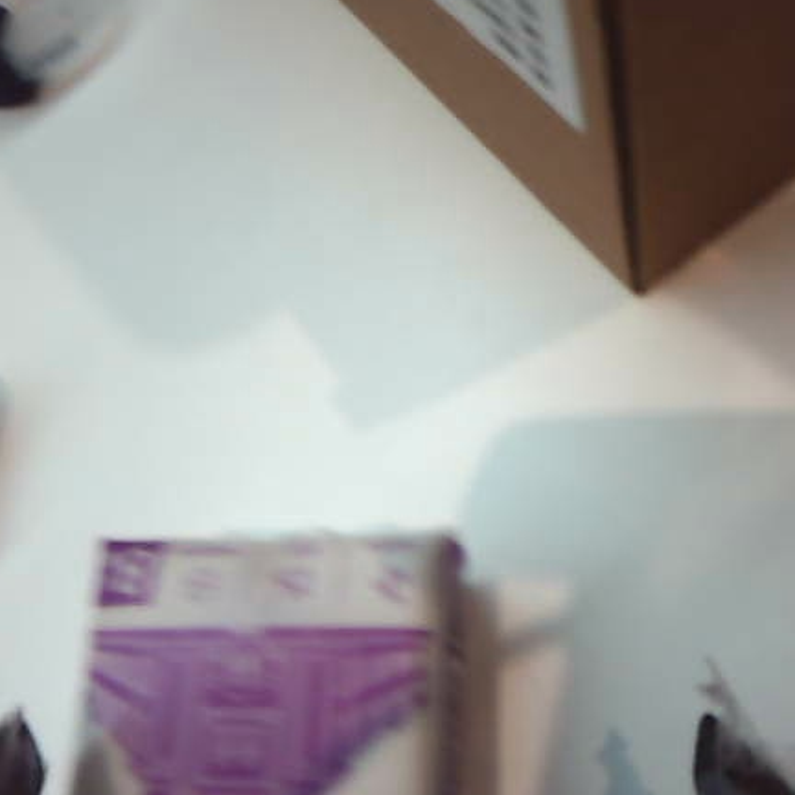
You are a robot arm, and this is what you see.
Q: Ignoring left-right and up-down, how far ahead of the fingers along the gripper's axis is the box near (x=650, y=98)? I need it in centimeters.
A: ~5.2 cm
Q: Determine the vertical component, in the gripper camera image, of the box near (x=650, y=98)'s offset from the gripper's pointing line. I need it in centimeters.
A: Up 6.2 cm
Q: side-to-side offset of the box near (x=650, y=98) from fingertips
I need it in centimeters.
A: Right 3.6 cm
